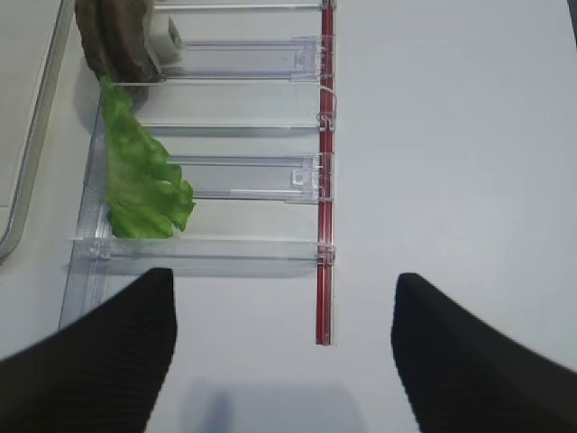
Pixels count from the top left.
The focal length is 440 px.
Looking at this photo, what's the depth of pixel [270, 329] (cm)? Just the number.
30.5
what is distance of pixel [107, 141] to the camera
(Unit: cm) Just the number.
27.4
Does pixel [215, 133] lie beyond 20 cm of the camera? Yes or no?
Yes.
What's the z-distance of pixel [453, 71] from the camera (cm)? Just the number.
35.8
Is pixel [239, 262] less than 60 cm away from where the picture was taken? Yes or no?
Yes.
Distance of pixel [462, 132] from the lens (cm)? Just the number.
34.1
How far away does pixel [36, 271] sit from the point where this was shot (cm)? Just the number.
32.7
